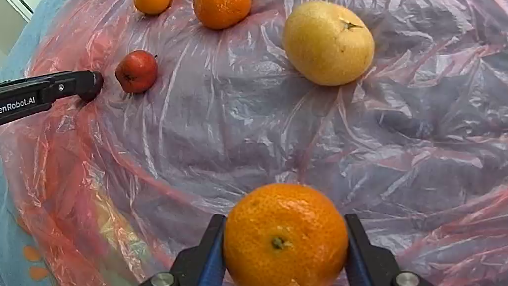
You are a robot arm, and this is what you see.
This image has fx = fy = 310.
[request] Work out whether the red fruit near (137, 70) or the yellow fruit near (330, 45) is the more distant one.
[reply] red fruit
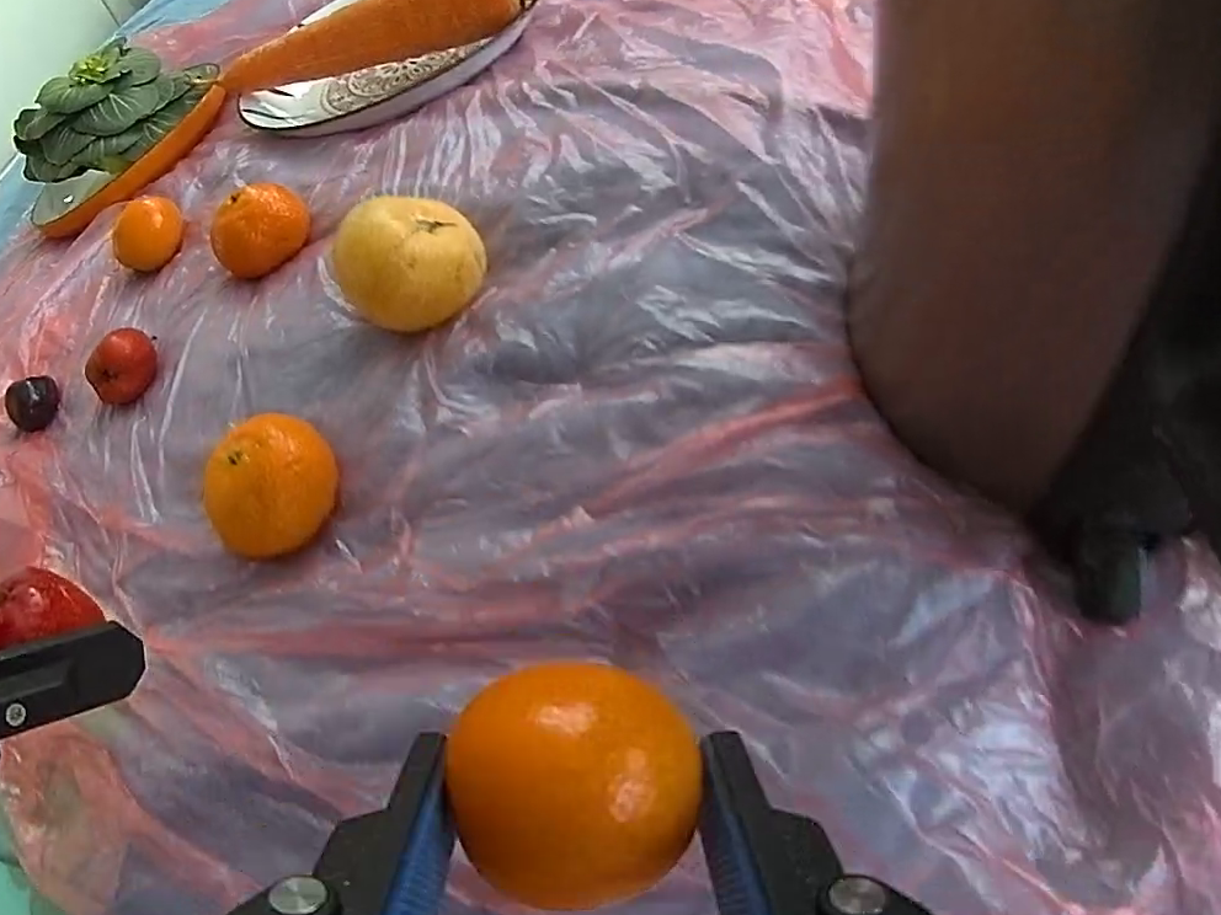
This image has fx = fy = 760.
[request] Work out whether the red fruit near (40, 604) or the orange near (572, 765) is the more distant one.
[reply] red fruit
